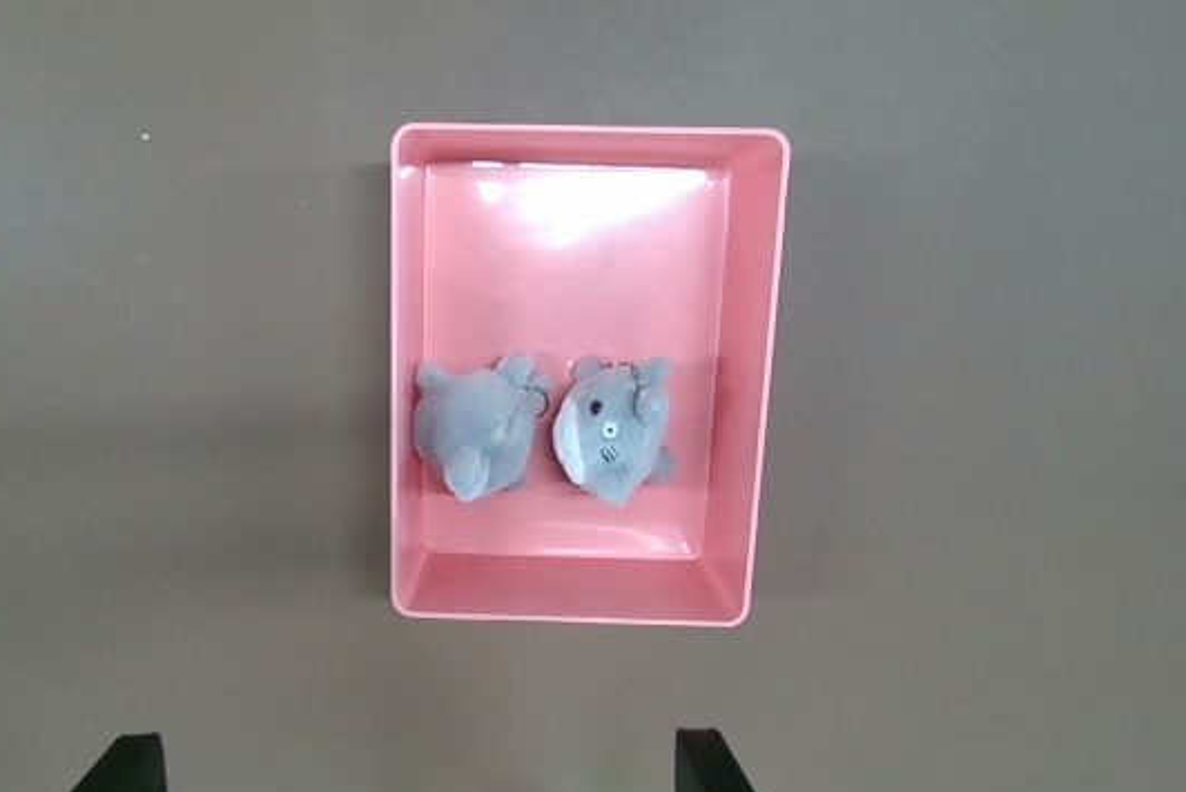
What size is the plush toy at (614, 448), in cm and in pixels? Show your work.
Physical size ≈ 9.4 cm
Opposite edges: (614, 364), (614, 503)
Size in the image = 503 − 364 = 139 px
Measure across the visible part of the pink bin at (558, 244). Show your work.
Physical size ≈ 24.7 cm
Opposite edges: (393, 371), (768, 378)
Size in the image = √((768 − 393)² + (378 − 371)²) = 375 px
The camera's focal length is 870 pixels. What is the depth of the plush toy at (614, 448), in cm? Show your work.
Distance = focal length × physical size ÷ size in the image = 870 × 9.4 ÷ 139 = 58.8 cm
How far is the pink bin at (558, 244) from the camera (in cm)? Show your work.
Distance = focal length × physical size ÷ size in the image = 870 × 24.7 ÷ 375 = 57.3 cm
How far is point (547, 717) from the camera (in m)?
0.71
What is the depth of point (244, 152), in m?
0.62
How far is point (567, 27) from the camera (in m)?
0.59
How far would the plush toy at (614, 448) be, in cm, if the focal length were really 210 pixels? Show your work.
Distance = focal length × physical size ÷ size in the image = 210 × 9.4 ÷ 139 = 14.2 cm
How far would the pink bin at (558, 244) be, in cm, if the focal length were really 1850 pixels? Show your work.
Distance = focal length × physical size ÷ size in the image = 1850 × 24.7 ÷ 375 = 121.9 cm
